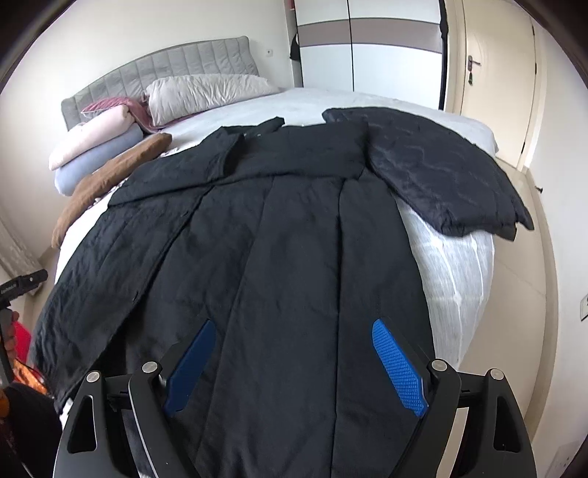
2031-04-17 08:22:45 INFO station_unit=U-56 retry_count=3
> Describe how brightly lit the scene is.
Brightly and fairly evenly lit
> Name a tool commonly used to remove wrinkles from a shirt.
An iron
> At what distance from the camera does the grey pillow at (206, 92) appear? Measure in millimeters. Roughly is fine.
1073
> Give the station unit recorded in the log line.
U-56
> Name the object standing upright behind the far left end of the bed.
A grey padded headboard
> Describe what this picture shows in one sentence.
A large black garment is spread out on a bed with pillows along one side, seen from above a gripper with blue pads in a bedroom.
